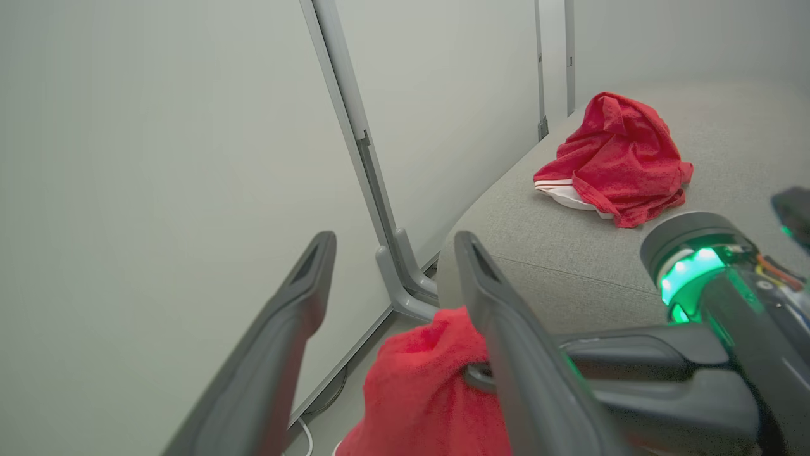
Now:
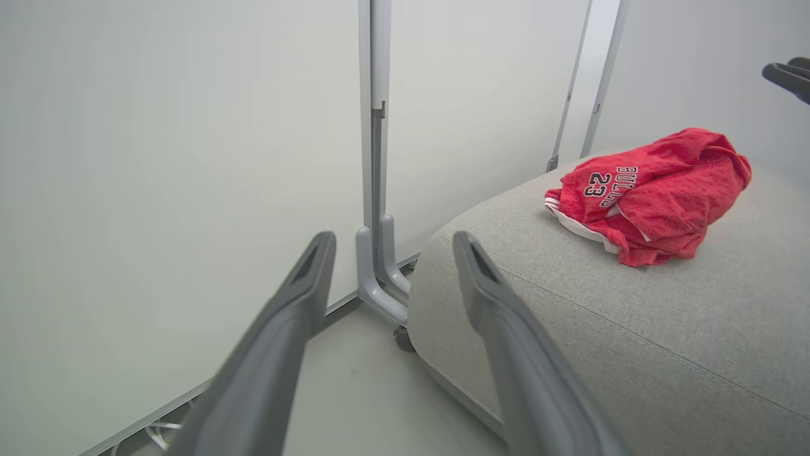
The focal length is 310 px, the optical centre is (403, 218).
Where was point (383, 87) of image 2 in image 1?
[361, 116]
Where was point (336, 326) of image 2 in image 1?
[383, 339]
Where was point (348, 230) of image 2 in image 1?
[367, 252]
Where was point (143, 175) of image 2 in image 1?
[180, 268]
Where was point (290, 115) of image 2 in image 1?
[286, 173]
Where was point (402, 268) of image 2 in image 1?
[427, 271]
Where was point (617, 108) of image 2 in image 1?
[590, 55]
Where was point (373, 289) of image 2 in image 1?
[405, 299]
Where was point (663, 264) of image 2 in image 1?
[657, 217]
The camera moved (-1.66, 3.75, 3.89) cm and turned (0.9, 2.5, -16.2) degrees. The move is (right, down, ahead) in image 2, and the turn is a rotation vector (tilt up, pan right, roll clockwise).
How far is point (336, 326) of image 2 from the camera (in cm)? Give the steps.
Same point in image 1: (383, 339)
Lens distortion: small
Without the rotation = (383, 339) rotated by (-0.9, -2.5, 16.2) degrees = (335, 333)
Parallax in y = 333 − 326 = 7 px, too small to triangulate
Depth by eye ≈ 74.4 cm
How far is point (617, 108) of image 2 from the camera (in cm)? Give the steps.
Same point in image 1: (590, 55)
Lens distortion: small
Without the rotation = (590, 55) rotated by (-0.9, -2.5, 16.2) degrees = (607, 120)
Parallax in y = 120 − 108 = 12 px
Pixels from centre = 120 − 218 = -98 px
Depth = (focal length × move down − pixels from centre × move ahead) ÷ parallax = (310 × 3.75 − (-98) × 3.89) ÷ 12 = (1162.5 − (-381.22)) ÷ 12 = 1543.72 ÷ 12 = 128.6 cm
